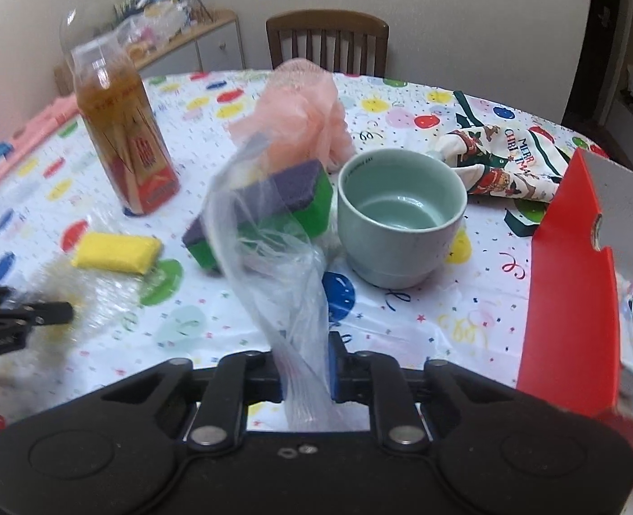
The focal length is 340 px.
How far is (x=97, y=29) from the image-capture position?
678mm

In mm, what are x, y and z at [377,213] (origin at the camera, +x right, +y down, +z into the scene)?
(46, -34, 251)

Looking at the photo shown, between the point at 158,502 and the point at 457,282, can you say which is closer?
the point at 158,502

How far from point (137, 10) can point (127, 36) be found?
0.23 meters

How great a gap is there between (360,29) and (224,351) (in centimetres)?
104.4

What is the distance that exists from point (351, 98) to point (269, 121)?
23.3 centimetres

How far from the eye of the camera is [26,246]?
291mm

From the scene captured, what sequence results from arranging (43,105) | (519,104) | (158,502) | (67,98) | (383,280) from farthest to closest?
(519,104), (43,105), (67,98), (383,280), (158,502)

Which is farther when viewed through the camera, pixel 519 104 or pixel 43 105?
pixel 519 104

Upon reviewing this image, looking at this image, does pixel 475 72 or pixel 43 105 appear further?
pixel 475 72

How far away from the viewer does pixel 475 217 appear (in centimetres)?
28.2

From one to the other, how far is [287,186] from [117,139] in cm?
16.3

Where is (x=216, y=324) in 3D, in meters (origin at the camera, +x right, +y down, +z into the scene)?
(-0.070, 0.047, 0.224)

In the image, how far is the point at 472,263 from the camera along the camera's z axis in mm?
249

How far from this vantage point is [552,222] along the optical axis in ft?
0.71

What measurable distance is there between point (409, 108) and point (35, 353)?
51.3cm

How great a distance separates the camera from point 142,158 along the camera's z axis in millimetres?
269

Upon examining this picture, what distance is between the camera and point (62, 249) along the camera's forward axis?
28.3cm

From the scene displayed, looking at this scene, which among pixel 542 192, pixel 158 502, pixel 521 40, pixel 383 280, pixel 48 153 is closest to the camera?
pixel 158 502

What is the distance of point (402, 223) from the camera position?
0.25 metres

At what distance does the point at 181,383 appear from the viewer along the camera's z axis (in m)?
0.08

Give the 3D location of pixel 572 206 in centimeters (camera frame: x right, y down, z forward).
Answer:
(17.6, -3.5, 18.0)

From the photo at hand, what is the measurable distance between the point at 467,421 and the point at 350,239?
0.15 m
